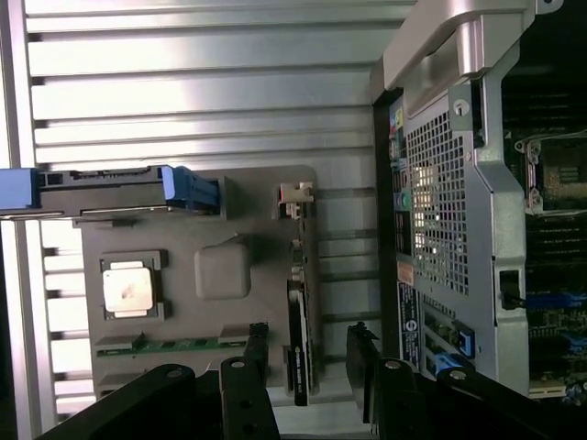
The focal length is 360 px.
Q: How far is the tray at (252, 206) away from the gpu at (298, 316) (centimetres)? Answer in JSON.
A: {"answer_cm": 11.9}
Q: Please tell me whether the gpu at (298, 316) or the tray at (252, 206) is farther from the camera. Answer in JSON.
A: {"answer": "tray"}
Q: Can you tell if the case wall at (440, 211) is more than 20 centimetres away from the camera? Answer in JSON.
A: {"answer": true}
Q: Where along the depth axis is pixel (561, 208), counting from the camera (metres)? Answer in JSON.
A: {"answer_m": 0.330}
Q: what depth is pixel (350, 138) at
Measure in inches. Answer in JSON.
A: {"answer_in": 13.5}
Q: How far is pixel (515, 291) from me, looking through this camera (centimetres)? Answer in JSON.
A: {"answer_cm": 17.9}
